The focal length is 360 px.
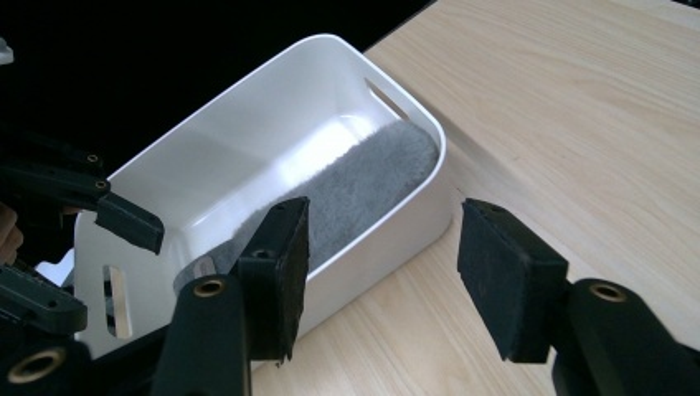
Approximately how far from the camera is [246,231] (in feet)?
0.910

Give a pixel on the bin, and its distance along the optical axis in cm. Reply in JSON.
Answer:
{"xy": [205, 139], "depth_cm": 33.4}

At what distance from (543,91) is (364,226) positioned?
0.216 metres

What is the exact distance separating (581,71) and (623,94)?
1.61 inches

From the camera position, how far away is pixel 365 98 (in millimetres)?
330

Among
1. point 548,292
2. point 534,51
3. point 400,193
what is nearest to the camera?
point 548,292

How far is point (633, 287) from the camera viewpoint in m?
0.224

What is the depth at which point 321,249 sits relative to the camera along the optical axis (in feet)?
0.787

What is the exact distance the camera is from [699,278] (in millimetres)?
216

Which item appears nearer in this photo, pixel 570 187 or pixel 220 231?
pixel 570 187

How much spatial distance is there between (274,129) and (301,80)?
0.183 feet

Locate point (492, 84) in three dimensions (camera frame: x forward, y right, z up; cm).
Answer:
(34.2, 13.8, 11.0)

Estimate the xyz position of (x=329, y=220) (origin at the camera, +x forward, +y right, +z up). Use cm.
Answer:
(24.8, -1.3, -1.4)

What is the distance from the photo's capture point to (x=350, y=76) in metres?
0.322

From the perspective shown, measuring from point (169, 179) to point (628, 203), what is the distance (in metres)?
0.379

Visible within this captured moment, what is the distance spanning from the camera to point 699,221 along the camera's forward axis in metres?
0.230

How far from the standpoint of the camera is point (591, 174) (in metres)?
0.268

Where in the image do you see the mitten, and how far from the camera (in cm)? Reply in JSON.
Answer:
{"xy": [364, 183], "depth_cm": 25.1}

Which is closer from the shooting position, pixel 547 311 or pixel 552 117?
pixel 547 311
